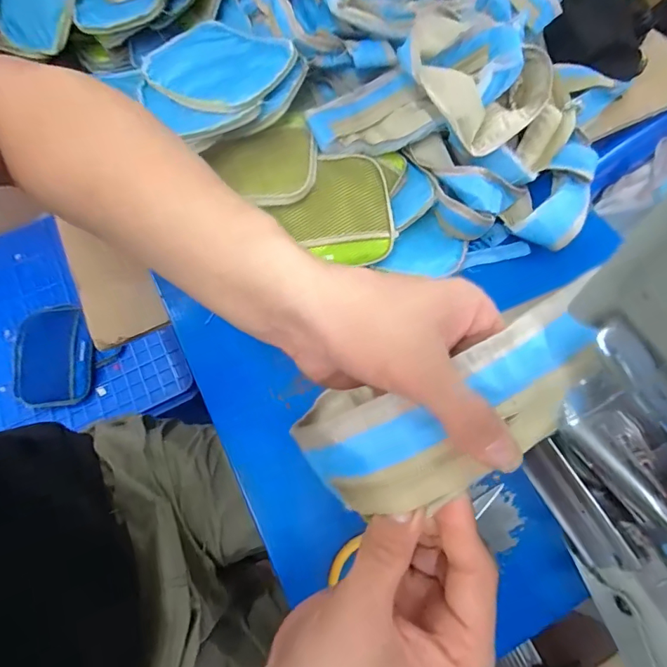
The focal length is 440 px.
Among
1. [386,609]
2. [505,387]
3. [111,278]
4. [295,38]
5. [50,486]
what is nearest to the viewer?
[386,609]

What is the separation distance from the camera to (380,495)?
20.9 centimetres

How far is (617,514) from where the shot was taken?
8.12 inches

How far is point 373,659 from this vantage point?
183mm

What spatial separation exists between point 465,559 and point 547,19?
0.714 metres

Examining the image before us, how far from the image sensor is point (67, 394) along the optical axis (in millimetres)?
844

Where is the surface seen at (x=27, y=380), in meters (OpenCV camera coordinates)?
(-0.595, 0.092, 0.848)

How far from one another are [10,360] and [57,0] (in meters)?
0.646

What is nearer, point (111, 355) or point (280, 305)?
point (280, 305)

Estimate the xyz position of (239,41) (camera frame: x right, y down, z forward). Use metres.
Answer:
(-0.120, -0.373, 0.558)

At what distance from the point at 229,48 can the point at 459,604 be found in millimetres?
633

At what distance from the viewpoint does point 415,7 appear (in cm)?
54.0

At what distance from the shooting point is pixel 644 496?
0.181 meters

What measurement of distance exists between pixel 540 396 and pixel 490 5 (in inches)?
23.37

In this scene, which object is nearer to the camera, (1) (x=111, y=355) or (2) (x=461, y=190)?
(2) (x=461, y=190)

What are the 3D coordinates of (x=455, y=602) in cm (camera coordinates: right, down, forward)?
(5.4, 12.0, 19.5)

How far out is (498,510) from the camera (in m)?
0.436

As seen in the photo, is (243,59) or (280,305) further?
(243,59)

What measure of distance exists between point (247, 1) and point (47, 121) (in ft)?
1.746

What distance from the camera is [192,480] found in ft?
1.587

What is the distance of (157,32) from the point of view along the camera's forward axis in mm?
652

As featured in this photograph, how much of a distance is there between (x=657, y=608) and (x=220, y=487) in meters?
0.394

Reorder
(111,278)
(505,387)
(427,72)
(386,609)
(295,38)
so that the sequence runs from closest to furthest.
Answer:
(386,609) → (505,387) → (427,72) → (295,38) → (111,278)
